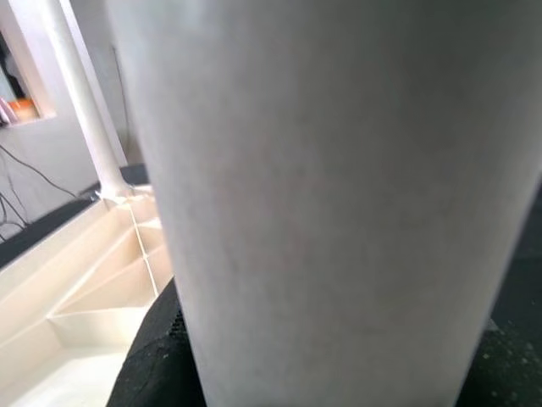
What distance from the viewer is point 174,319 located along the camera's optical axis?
68 millimetres

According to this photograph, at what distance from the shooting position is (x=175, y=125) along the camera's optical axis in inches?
2.00

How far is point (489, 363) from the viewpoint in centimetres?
6.3

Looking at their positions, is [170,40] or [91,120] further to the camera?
[91,120]

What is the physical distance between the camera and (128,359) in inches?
2.55

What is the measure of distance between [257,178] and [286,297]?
0.74 inches

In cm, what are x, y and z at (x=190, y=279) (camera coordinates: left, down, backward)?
(1.4, 1.4, -5.9)

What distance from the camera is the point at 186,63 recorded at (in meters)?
0.048

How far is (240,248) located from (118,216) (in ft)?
1.606

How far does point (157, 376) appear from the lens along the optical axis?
0.198 ft

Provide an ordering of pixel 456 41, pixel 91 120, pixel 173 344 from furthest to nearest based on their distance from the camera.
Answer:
pixel 91 120, pixel 173 344, pixel 456 41

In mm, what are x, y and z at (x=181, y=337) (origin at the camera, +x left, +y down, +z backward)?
(17, 27, -66)

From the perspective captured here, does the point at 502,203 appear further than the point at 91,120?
No

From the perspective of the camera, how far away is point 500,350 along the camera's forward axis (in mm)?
64

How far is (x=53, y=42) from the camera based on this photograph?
0.424m

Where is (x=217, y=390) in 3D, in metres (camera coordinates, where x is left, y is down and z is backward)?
(0.010, 0.036, -0.064)

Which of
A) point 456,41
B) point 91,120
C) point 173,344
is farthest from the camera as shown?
point 91,120

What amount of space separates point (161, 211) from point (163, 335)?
0.025m

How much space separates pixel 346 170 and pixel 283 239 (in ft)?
0.044

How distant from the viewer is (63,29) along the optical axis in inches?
17.20

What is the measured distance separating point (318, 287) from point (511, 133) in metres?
0.035
